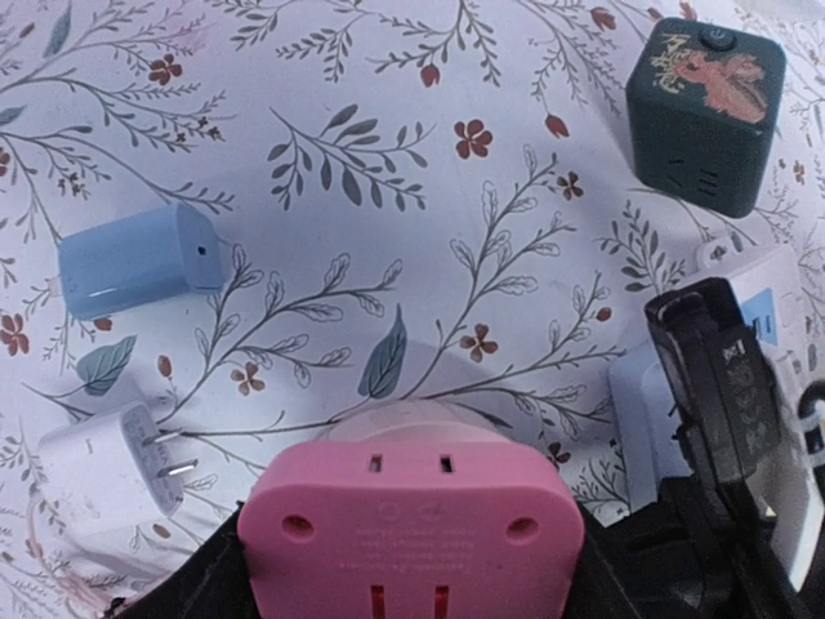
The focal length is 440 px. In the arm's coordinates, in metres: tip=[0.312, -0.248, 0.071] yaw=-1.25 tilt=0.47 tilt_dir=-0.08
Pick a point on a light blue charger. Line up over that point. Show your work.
Light blue charger: pixel (150, 257)
Going straight down, the gripper lands at: (410, 526)
Offset right in the picture ≈ -0.066 m
Offset up in the picture ≈ 0.065 m
Picture right, in the arm's axes = (cos(yaw), sin(yaw)) = (cos(-1.25), sin(-1.25)) = (0.315, -0.949)
Picture up, in the arm's axes = (-sin(yaw), cos(yaw)) = (0.949, 0.315)
Move = offset right × picture right + offset up × picture up = -0.066 × (0.315, -0.949) + 0.065 × (0.949, 0.315) = (0.041, 0.083) m
Target = tip + move = (0.312, -0.248) + (0.041, 0.083) = (0.353, -0.165) m
Length of the move = √(0.041² + 0.083²) = 0.093 m
Lined up before the move (within 0.02 m)? 0.093 ≥ 0.02, so no
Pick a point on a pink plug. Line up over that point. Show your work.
Pink plug: pixel (402, 522)
Going straight down, the gripper lands at: (410, 526)
Offset right in the picture ≈ -0.006 m
Offset up in the picture ≈ 0.015 m
Picture right, in the arm's axes = (cos(yaw), sin(yaw)) = (cos(-1.25), sin(-1.25)) = (0.315, -0.949)
Picture up, in the arm's axes = (-sin(yaw), cos(yaw)) = (0.949, 0.315)
Move = offset right × picture right + offset up × picture up = -0.006 × (0.315, -0.949) + 0.015 × (0.949, 0.315) = (0.012, 0.010) m
Target = tip + move = (0.312, -0.248) + (0.012, 0.010) = (0.324, -0.238) m
Length of the move = √(0.012² + 0.010²) = 0.016 m
Lined up before the move (within 0.02 m)? 0.016 < 0.02, so yes
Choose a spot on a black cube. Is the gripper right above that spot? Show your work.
Black cube: pixel (705, 80)
Going straight down, the gripper lands at: (410, 526)
Offset right in the picture ≈ 0.106 m
Offset up in the picture ≈ 0.128 m
Picture right, in the arm's axes = (cos(yaw), sin(yaw)) = (cos(-1.25), sin(-1.25)) = (0.315, -0.949)
Picture up, in the arm's axes = (-sin(yaw), cos(yaw)) = (0.949, 0.315)
Move = offset right × picture right + offset up × picture up = 0.106 × (0.315, -0.949) + 0.128 × (0.949, 0.315) = (0.155, -0.060) m
Target = tip + move = (0.312, -0.248) + (0.155, -0.060) = (0.467, -0.308) m
Length of the move = √(0.155² + (-0.060)²) = 0.166 m
Lined up (within 0.02 m)? 0.166 ≥ 0.02, so no
